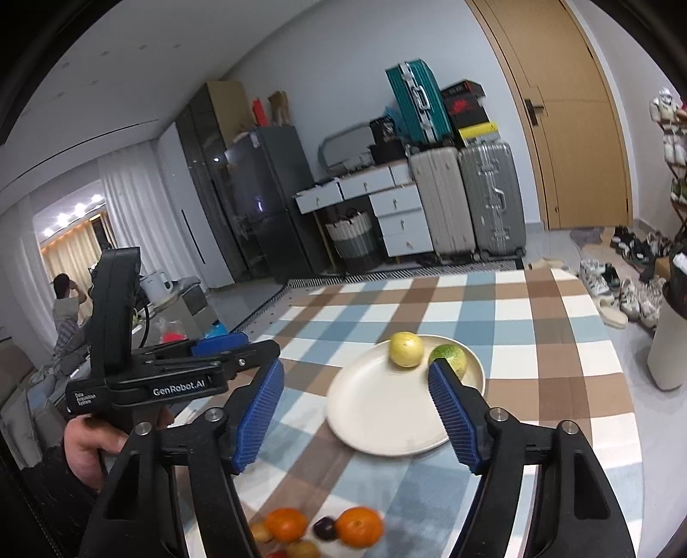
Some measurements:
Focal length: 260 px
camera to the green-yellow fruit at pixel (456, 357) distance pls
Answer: 30.0cm, roughly.
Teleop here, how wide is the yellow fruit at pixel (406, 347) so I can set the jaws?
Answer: Best guess: 4.7cm.
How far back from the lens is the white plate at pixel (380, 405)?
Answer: Approximately 31.5cm.
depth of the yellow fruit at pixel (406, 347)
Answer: Estimated at 34.2cm.
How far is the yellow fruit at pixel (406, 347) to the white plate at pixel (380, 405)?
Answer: I get 8.4cm.
